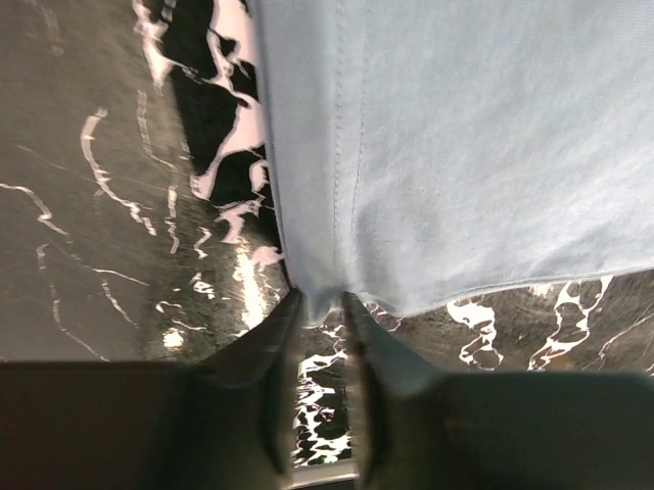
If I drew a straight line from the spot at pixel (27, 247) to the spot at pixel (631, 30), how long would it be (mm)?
~176 millimeters
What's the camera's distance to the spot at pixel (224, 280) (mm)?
~142 millimeters
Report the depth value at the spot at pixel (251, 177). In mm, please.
~113 millimeters
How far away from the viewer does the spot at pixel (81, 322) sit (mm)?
~145 millimeters
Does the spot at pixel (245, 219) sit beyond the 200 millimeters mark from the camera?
nope
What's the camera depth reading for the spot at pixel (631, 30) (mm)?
~99 millimeters
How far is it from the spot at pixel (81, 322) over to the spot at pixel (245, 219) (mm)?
~78 millimeters
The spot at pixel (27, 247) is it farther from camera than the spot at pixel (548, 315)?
nope
